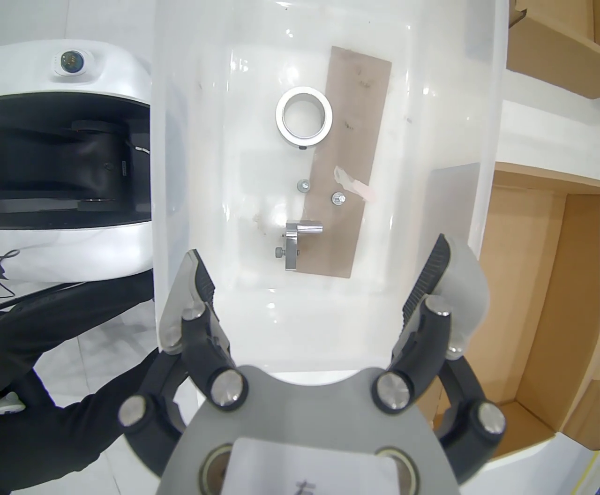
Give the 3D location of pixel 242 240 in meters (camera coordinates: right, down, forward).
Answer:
(-0.062, 0.005, 0.217)

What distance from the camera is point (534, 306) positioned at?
0.926ft

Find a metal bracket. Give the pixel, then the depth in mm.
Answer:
[293,243], 218 mm

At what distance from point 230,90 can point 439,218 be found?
230mm

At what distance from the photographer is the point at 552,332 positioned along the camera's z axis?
10.76 inches

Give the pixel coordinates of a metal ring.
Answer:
[303,117]

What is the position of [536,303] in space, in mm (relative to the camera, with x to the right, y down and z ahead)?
(305, 92, 282)

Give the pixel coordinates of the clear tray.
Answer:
(187, 164)

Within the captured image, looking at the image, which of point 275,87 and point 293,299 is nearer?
point 275,87

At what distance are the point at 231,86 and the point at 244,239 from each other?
0.451 feet

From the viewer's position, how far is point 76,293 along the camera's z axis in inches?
21.08

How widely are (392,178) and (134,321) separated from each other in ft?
3.795

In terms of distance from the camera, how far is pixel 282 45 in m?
0.193

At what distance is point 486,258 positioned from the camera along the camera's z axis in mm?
256

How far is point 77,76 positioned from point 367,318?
0.748m

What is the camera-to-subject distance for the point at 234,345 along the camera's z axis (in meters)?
0.235

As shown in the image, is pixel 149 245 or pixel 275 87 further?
pixel 149 245

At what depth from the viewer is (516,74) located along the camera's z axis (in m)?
0.230

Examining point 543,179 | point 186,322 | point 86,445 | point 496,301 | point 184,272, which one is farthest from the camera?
point 86,445

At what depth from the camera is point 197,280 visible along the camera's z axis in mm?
98
